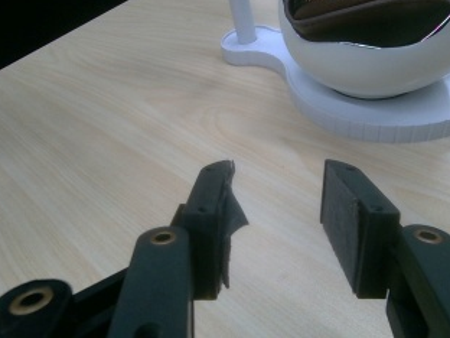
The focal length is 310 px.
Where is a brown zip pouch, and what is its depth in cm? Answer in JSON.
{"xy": [382, 19], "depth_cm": 16.1}
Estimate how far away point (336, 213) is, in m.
0.092
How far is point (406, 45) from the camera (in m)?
0.168
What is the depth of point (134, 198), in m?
0.228
